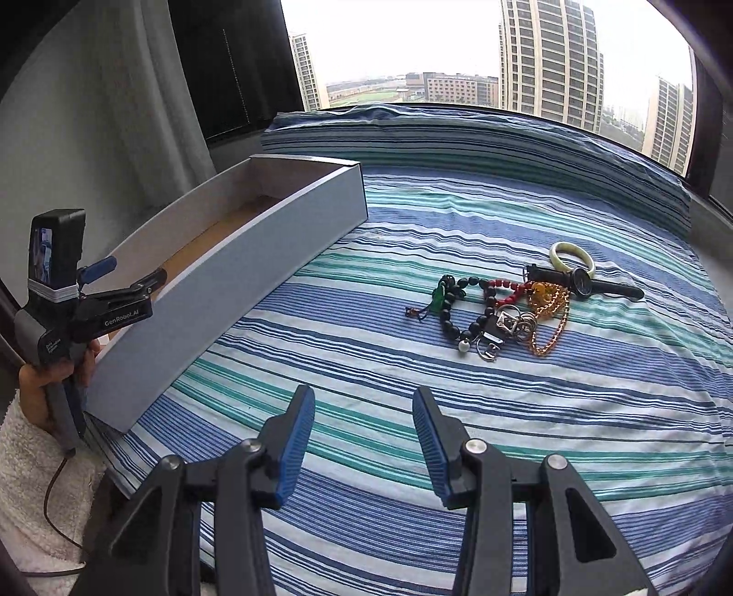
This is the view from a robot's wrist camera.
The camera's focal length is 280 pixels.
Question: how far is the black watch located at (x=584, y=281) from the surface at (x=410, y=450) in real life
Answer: Roughly 294 mm.

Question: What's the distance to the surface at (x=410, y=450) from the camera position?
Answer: Looks like 208 mm.

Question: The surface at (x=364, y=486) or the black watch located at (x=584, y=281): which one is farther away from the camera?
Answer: The black watch located at (x=584, y=281), it's more distant.

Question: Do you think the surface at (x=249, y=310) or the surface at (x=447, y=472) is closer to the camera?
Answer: That's the surface at (x=447, y=472).

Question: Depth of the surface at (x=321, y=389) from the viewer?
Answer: Its depth is about 255 mm.

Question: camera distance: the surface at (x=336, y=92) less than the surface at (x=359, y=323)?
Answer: no

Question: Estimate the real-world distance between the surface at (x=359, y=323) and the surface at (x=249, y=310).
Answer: roughly 143 mm

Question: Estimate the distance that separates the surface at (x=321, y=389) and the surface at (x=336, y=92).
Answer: About 789 mm, straight-line.

